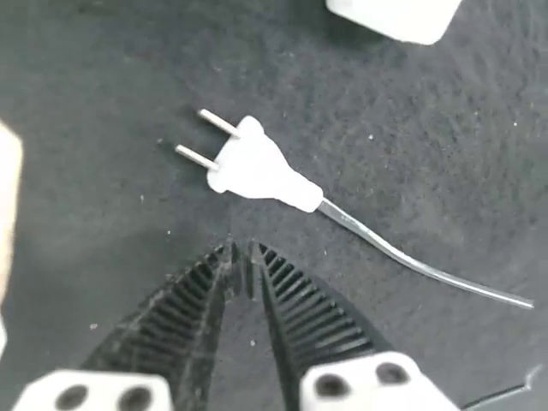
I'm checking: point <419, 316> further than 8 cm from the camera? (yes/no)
yes
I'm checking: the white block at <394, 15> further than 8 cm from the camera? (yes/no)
yes
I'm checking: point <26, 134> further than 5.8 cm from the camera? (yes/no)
yes
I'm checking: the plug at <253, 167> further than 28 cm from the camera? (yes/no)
no
